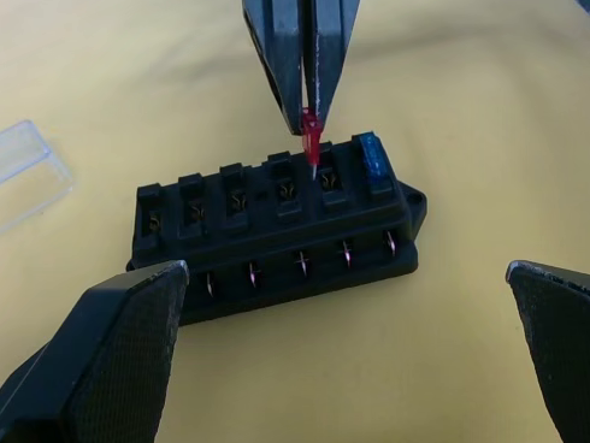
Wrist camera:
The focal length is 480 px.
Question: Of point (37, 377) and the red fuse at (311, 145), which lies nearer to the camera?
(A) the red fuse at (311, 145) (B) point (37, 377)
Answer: B

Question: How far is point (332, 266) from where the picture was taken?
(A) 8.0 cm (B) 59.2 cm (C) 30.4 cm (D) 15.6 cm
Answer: D

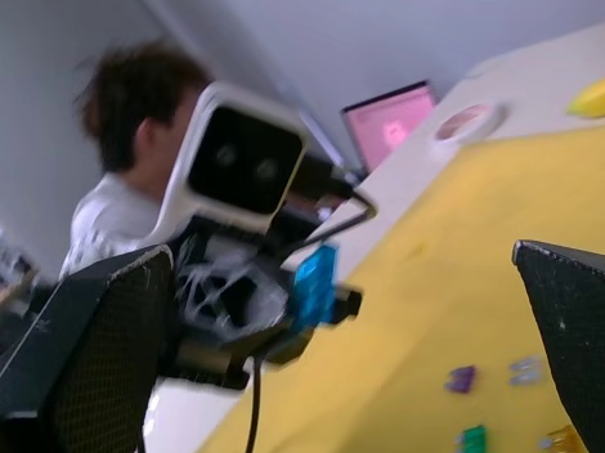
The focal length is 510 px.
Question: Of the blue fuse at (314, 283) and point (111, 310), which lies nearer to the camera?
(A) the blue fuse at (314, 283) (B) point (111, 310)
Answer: B

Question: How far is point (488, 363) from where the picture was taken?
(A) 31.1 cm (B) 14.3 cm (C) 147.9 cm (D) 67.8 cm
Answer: A

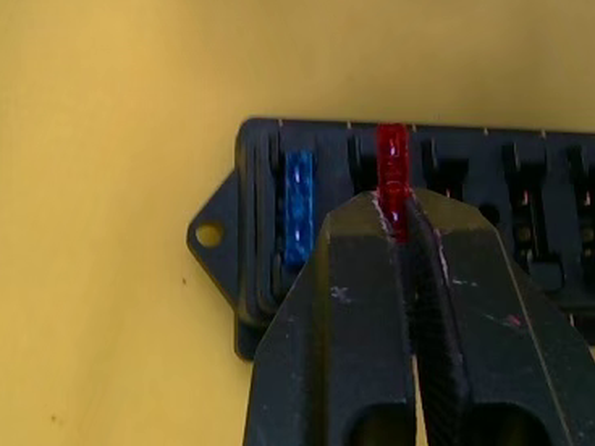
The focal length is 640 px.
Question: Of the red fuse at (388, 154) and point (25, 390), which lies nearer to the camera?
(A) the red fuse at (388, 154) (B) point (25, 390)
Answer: A

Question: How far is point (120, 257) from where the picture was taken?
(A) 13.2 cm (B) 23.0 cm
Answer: A

